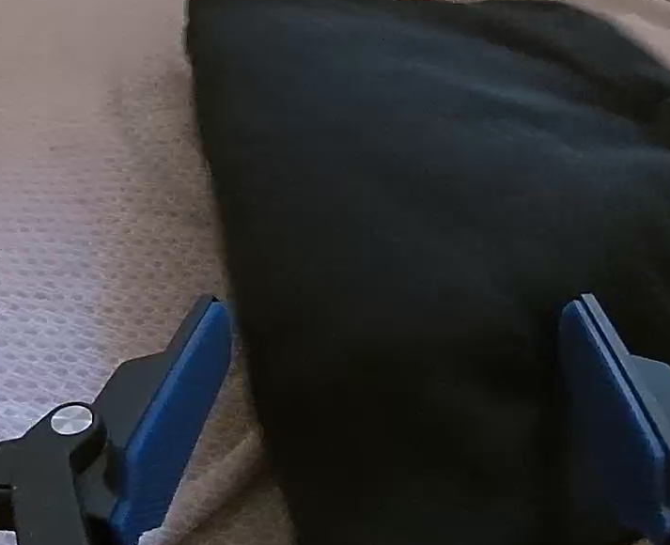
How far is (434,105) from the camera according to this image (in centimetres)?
15.8

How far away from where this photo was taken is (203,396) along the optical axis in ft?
0.339

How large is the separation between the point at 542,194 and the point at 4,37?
0.254 m

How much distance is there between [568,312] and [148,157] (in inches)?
6.47

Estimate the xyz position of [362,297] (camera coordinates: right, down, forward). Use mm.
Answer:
(6, 5, 123)

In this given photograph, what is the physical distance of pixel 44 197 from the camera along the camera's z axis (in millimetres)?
187

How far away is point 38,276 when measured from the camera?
167 mm

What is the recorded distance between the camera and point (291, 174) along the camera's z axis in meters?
0.144

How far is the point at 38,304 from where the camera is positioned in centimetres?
16.1

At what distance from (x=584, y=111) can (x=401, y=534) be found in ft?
0.452

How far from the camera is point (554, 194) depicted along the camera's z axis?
0.458 feet

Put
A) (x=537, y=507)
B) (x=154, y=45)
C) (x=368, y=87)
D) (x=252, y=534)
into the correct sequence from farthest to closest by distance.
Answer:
(x=154, y=45) > (x=368, y=87) > (x=252, y=534) > (x=537, y=507)

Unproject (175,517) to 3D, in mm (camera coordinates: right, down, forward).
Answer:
(-39, 60, 128)

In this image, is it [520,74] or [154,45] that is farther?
[154,45]

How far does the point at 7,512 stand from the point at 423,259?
0.319 ft

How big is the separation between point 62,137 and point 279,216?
122 millimetres

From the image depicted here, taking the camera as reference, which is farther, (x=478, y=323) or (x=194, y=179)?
(x=194, y=179)

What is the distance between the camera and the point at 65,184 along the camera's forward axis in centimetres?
19.3

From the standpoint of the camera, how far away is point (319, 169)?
14.4 cm

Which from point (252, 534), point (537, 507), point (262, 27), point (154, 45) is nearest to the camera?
point (537, 507)

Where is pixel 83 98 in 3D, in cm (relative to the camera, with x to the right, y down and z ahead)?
(-10.9, -6.9, 22.2)

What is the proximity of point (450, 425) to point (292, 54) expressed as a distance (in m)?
0.119

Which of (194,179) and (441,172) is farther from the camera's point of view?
(194,179)
